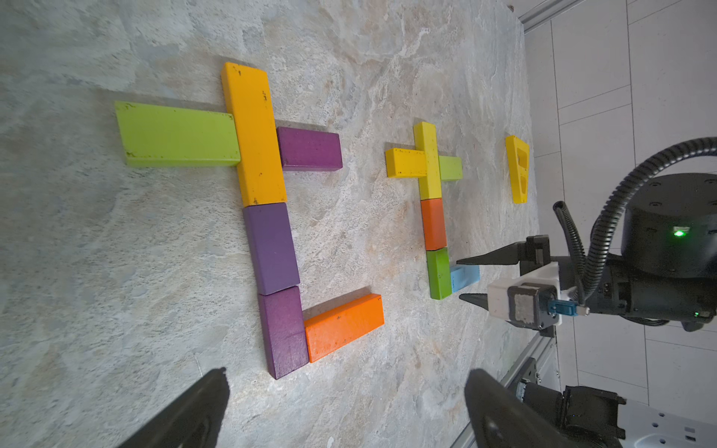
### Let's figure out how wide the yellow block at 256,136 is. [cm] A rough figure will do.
3

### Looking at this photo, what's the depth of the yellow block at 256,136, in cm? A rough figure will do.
18

